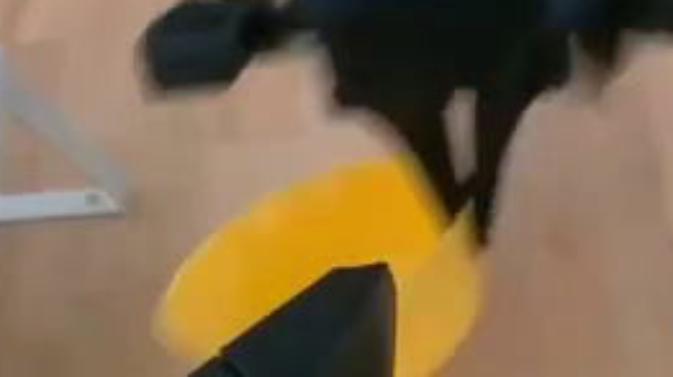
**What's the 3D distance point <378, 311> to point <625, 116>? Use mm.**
~363 mm

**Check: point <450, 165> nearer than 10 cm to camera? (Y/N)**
N.

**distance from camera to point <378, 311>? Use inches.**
3.7 in from the camera.

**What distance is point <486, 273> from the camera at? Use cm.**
Point <486, 273> sits about 40.3 cm away.

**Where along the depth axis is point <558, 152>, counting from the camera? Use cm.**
Around 42.1 cm.

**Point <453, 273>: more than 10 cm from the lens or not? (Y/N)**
Y.

